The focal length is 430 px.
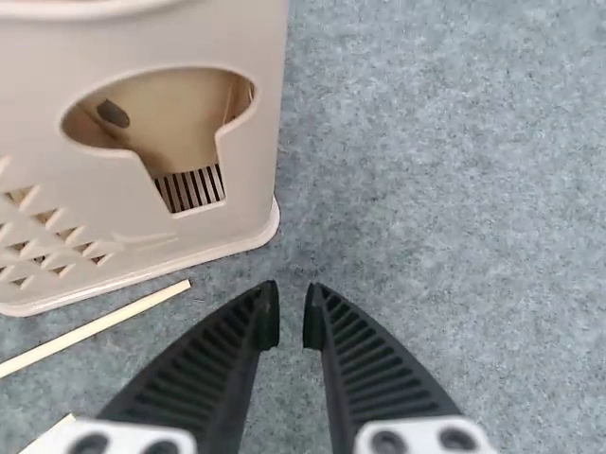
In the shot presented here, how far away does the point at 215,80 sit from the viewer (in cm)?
11.8

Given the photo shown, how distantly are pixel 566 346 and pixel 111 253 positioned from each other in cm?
22.3

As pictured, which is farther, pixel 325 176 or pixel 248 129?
pixel 325 176

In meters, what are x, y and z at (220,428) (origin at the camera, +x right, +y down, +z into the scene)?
(-0.017, 0.038, 0.082)

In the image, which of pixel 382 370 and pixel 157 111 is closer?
pixel 382 370

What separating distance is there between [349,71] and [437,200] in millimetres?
103

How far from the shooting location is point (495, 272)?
23.1 centimetres

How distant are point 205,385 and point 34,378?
5.81 inches

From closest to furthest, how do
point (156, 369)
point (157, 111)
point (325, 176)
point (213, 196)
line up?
point (156, 369), point (157, 111), point (213, 196), point (325, 176)

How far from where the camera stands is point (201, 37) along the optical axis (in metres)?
0.094

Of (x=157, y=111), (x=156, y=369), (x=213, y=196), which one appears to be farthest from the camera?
(x=213, y=196)

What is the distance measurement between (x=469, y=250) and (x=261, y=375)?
12.9 cm

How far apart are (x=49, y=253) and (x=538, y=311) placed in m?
0.229

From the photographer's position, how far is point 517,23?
0.305 m

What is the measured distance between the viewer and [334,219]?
236 millimetres

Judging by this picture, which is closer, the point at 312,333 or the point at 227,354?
the point at 227,354

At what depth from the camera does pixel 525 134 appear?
0.879 ft

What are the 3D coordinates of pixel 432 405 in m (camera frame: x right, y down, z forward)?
(0.024, 0.035, 0.085)

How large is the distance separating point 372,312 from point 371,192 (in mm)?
69

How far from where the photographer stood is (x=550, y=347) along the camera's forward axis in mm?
217

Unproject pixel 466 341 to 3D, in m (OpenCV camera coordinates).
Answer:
(0.078, 0.057, 0.215)

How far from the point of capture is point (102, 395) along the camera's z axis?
19.3 centimetres

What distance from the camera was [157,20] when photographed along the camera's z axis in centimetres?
8.6
